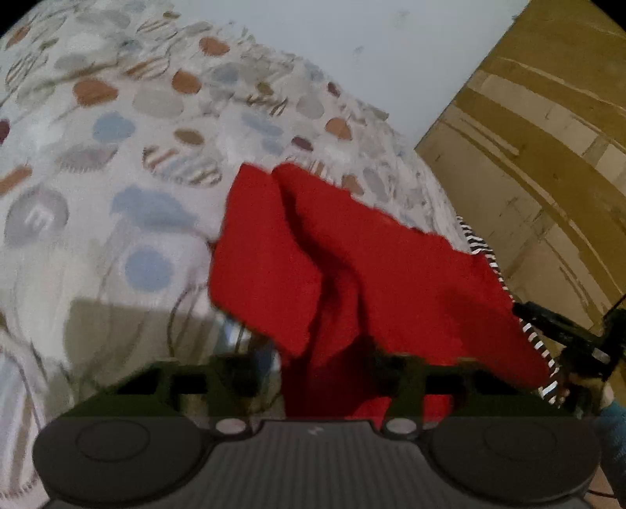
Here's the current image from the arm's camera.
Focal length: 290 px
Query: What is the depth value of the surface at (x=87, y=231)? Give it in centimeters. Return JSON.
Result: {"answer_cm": 13.6}
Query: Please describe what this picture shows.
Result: A piece of red fabric lies crumpled on a patterned cloth-covered surface, with a dark gripper in the foreground, brown cardboard on the right and part of another black device at the right edge.
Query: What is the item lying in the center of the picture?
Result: A crumpled piece of red fabric.
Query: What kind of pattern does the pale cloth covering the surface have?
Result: It has scattered round spots in colors such as brown, blue and grey, some of them striped.
